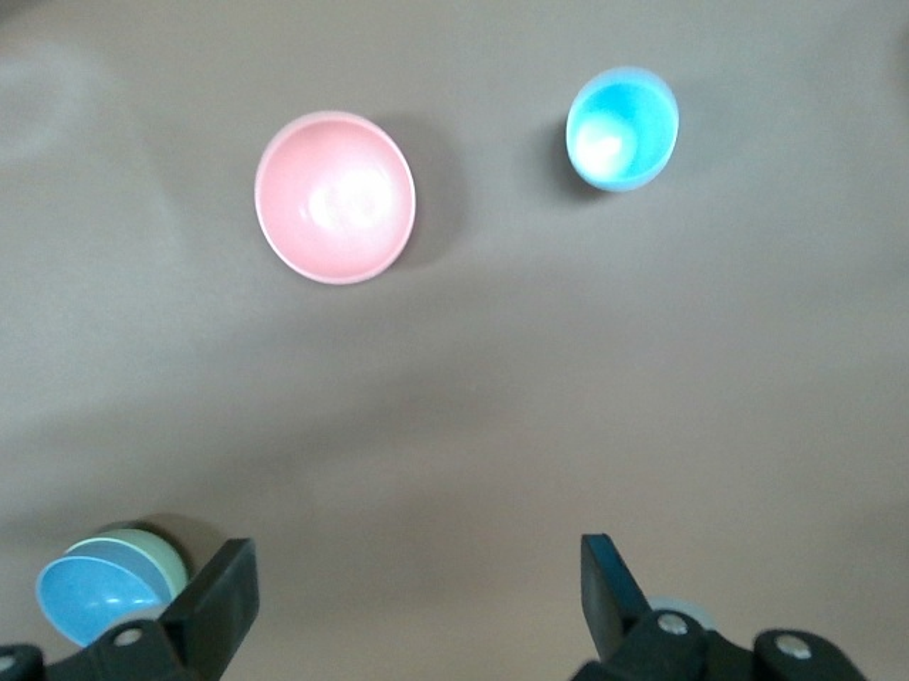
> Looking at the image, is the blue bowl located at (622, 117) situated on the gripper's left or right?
Right.
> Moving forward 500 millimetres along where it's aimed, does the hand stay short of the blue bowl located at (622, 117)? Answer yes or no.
No.
